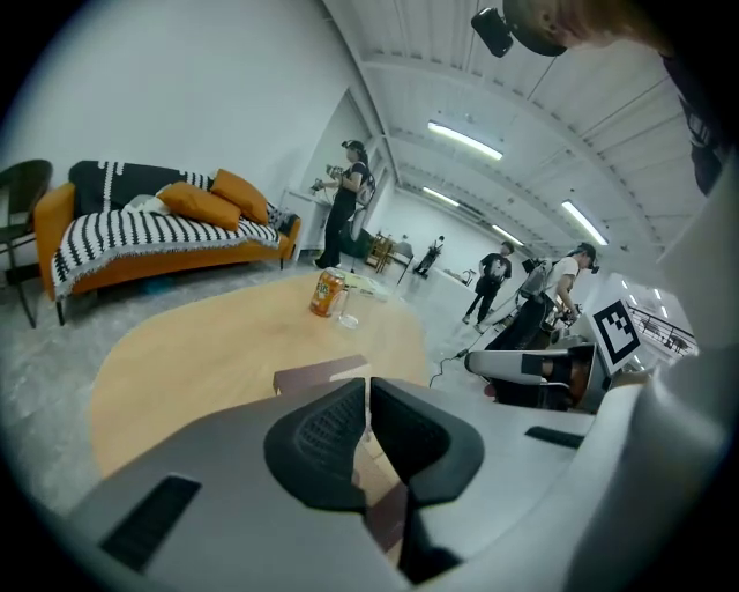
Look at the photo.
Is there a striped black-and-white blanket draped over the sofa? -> Yes, there is.
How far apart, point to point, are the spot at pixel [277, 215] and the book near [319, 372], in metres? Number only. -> 1.63
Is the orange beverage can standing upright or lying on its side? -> The orange can is standing upright on the table.
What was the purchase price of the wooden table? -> The purchase price of the table cannot be determined from the photo.
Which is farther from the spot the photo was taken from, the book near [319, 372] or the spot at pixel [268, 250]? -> spot at pixel [268, 250]
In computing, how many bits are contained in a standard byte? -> Eight bits.
